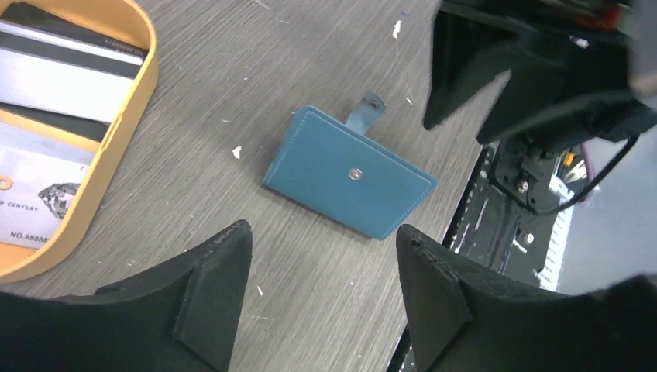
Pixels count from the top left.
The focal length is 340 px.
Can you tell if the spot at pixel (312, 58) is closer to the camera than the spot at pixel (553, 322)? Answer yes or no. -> no
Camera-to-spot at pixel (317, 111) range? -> That's 8.3 in.
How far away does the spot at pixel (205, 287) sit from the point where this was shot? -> 3.6 in.
